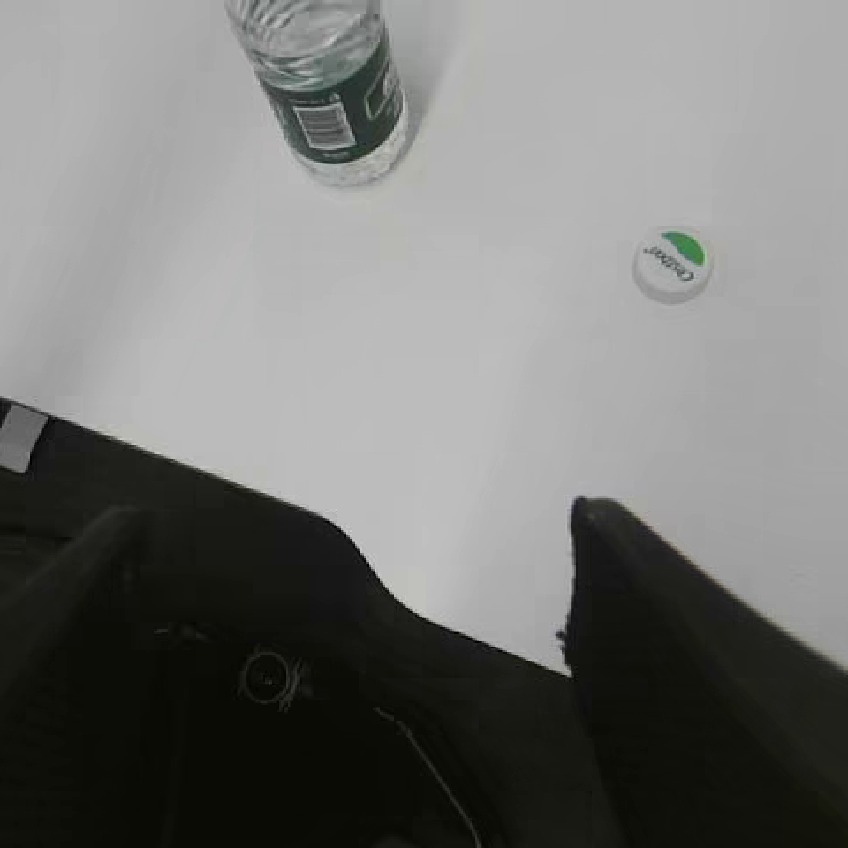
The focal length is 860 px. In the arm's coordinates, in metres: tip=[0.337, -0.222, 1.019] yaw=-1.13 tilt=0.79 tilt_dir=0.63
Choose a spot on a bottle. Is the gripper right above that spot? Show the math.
Bottle: at (320, 57)
Where the gripper would land: (460, 655)
Error right in the image ≈ -0.038 m
Error up in the image ≈ 0.214 m
Image right, in the arm's axes = (cos(yaw), sin(yaw)) = (cos(-1.13), sin(-1.13)) = (0.427, -0.904)
Image up, in the arm's axes = (-sin(yaw), cos(yaw)) = (0.904, 0.427)
Move = error right * image right + error up * image up = -0.038 * (0.427, -0.904) + 0.214 * (0.904, 0.427) = (0.177, 0.126) m
Goal = tip + move = (0.337, -0.222) + (0.177, 0.126) = (0.514, -0.096) m
Distance to move = sqrt(0.177^2 + 0.126^2) = 0.217 m
Lined up (within 0.02 m)? 0.217 >= 0.02, so no
